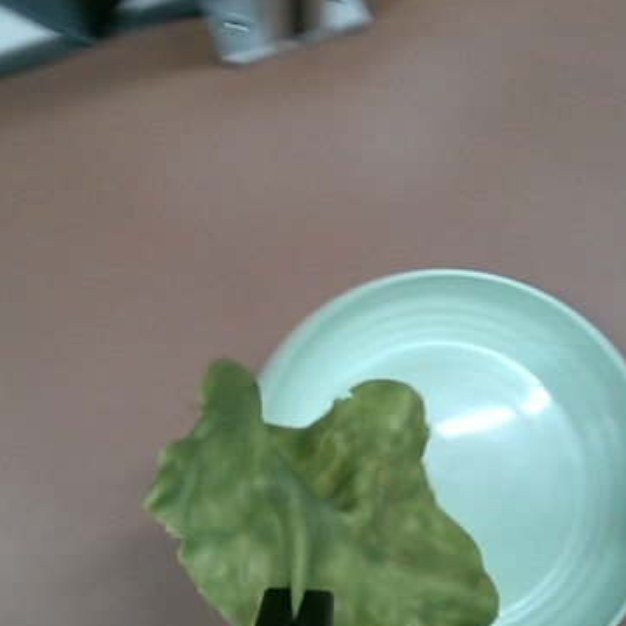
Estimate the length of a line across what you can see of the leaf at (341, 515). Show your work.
Real size: about 9.0 cm
Opposite edges: (169, 444), (489, 577)
Size in the image = sqrt((489 - 169)^2 + (577 - 444)^2) = 347 px
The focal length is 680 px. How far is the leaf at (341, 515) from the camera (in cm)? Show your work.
Depth = focal length * real size / size in the image = 680 * 9.0 / 347 = 17.6 cm
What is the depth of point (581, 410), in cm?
32.4
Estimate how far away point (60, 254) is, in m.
0.34
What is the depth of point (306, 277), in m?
0.34
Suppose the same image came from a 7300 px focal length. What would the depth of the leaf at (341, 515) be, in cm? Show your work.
Depth = focal length * real size / size in the image = 7300 * 9.0 / 347 = 189.3 cm
